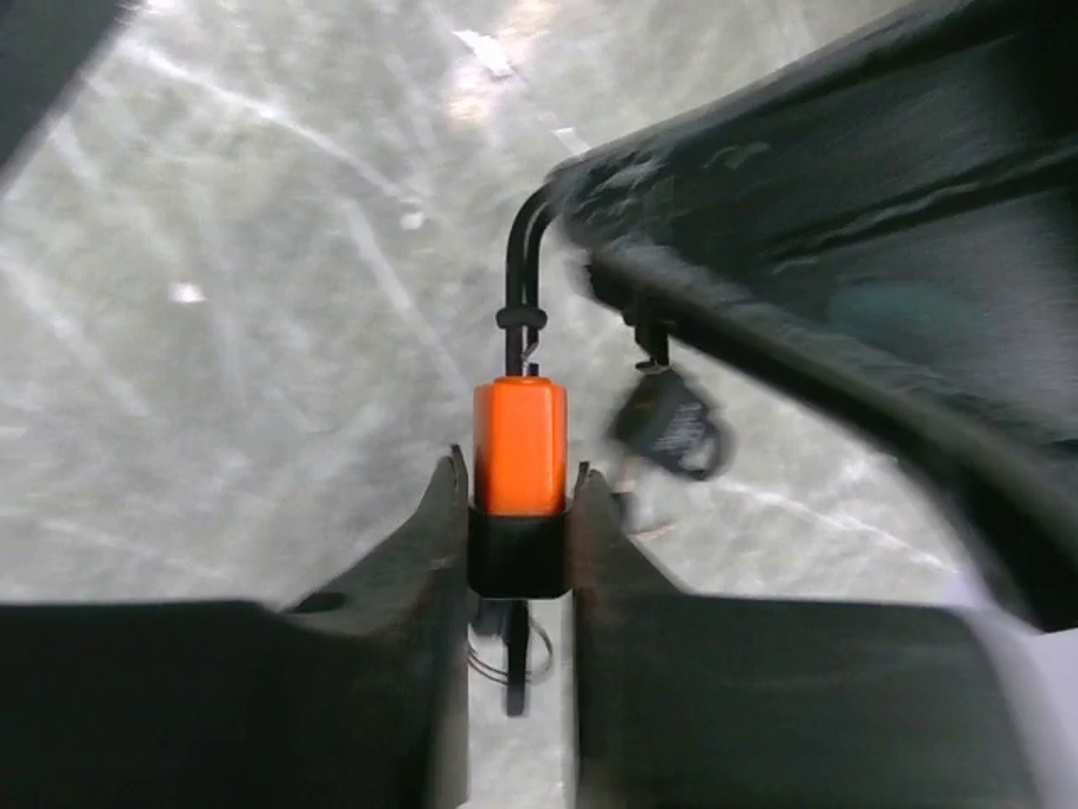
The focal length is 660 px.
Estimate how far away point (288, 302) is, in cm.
30.7
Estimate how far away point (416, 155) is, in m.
0.314
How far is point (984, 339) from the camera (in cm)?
8.9
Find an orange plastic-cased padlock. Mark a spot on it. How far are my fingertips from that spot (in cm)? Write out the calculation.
Where the fingertips would meet: pixel (527, 483), depth ~ 14.9 cm
Orange plastic-cased padlock: pixel (522, 447), depth ~ 12.5 cm
Forward = object depth - fingertip depth = 12.5 - 14.9 = -2.4 cm
Right of the fingertips ~ 0.0 cm
Down from the fingertips ~ -1.0 cm
Distance = sqrt(forward**2 + right**2 + down**2) = sqrt((-2.4)**2 + 0.0**2 + (-1.0)**2) = 2.6 cm
